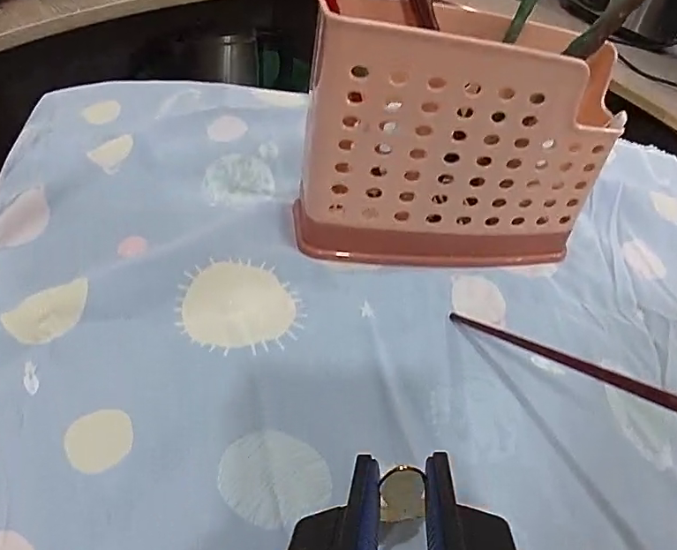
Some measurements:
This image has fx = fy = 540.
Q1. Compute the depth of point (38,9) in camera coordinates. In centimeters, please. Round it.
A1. 49 cm.

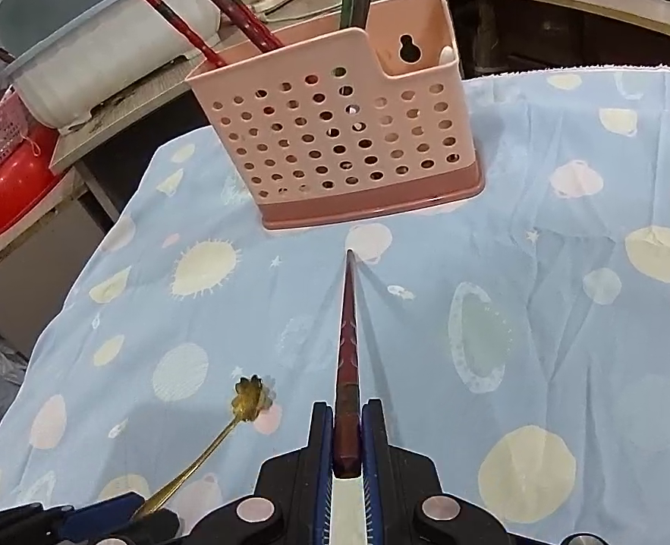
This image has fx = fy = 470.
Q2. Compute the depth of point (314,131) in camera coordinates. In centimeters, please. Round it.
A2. 32 cm.

